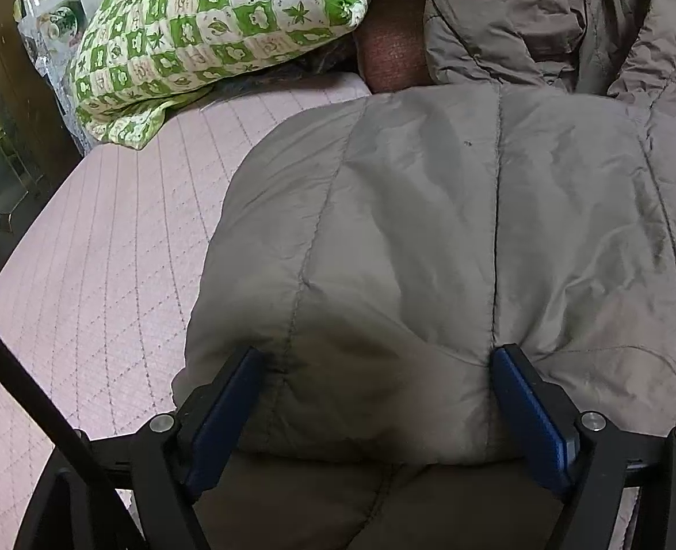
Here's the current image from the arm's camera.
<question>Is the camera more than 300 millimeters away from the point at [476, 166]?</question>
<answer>nope</answer>
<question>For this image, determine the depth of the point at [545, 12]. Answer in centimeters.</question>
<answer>Depth: 20.5 centimeters.</answer>
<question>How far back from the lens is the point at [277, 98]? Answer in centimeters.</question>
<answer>39.4 centimeters from the camera.</answer>
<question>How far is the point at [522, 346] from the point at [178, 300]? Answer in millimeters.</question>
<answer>About 208 millimeters apart.</answer>
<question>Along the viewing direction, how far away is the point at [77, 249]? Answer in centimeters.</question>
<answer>About 31.0 centimeters from the camera.</answer>
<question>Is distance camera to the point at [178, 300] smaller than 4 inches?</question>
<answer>nope</answer>
